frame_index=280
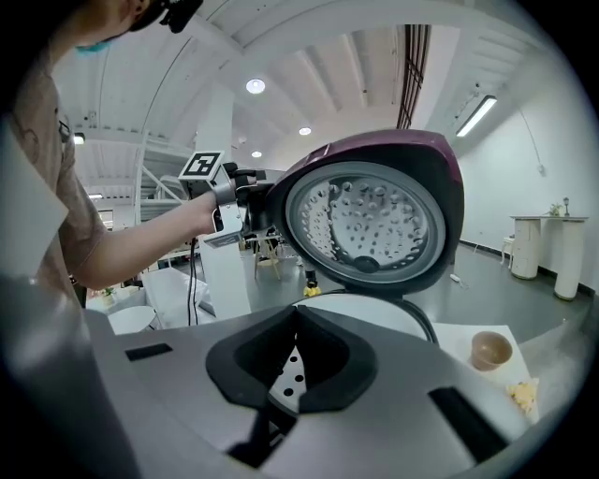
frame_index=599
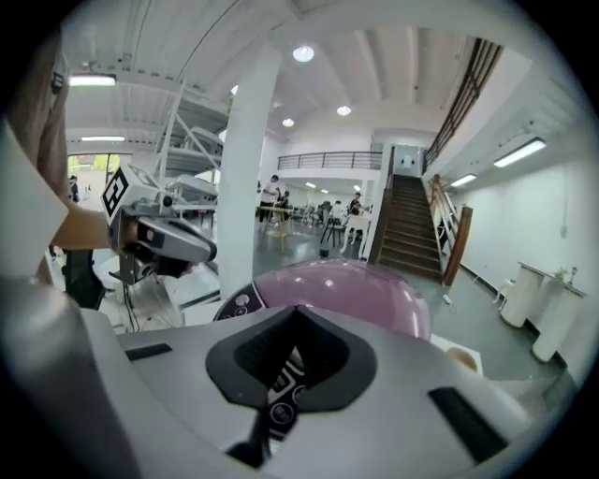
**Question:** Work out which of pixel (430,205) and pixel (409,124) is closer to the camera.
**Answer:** Pixel (430,205).

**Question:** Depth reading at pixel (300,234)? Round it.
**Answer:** 397 cm.

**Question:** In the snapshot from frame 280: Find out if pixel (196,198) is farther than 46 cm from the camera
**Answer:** No.

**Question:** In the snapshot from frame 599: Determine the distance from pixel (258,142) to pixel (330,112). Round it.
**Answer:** 725 cm.

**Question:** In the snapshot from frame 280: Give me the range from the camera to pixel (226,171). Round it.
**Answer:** 20 cm.

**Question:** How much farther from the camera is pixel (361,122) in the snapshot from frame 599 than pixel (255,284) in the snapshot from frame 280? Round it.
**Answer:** 287 cm.

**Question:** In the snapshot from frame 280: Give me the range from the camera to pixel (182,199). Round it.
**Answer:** 100 cm.

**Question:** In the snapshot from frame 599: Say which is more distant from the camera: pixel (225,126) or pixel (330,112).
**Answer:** Pixel (330,112).

